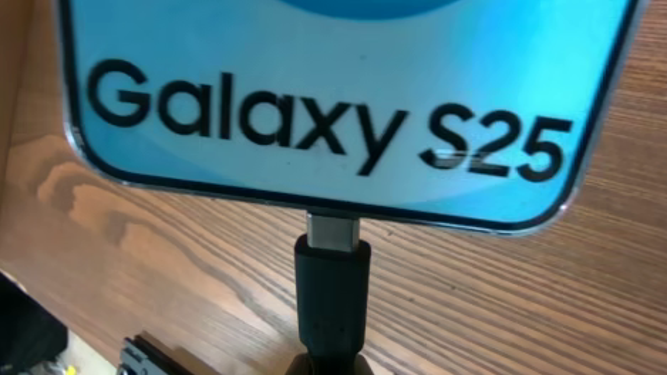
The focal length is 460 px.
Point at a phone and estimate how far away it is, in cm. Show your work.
Position in the image: (353, 84)
Edges: (66, 93), (610, 93)
Size in pixels = 610 - 66 = 544 px
True size ~ 6.9 cm
Distance from the camera = focal length * true size / size in pixels = 460 * 6.9 / 544 = 5.8 cm
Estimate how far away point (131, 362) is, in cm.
50.2
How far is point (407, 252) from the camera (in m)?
0.35
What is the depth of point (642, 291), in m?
0.27
